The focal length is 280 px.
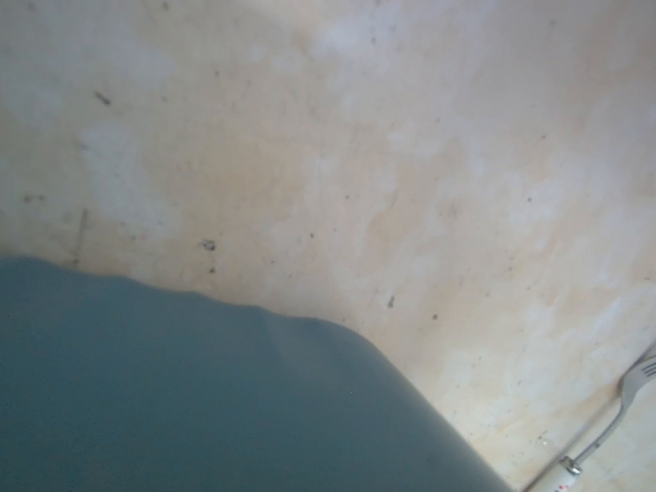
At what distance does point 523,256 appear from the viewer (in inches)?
4.25

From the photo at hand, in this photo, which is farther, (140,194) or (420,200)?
(420,200)

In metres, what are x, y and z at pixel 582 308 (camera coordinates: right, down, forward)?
(0.112, 0.026, 0.130)

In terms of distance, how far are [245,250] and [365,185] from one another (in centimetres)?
3.7

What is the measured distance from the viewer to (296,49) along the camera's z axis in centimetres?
6.3

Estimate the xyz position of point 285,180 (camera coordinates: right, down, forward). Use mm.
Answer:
(-11, -15, 71)

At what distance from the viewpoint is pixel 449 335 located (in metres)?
0.11

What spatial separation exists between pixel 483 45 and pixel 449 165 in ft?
0.09

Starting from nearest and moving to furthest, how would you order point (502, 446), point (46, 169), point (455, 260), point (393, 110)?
point (46, 169) → point (393, 110) → point (455, 260) → point (502, 446)

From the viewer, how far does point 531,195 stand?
0.327 feet

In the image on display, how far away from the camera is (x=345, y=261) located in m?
0.08

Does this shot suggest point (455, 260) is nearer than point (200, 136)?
No

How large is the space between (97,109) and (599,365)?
0.23m

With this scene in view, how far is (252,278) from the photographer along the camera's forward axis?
0.246 feet

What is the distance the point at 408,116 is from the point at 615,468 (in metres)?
0.28

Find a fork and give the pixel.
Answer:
[633, 387]

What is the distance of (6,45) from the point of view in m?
0.05

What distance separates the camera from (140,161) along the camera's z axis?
58mm
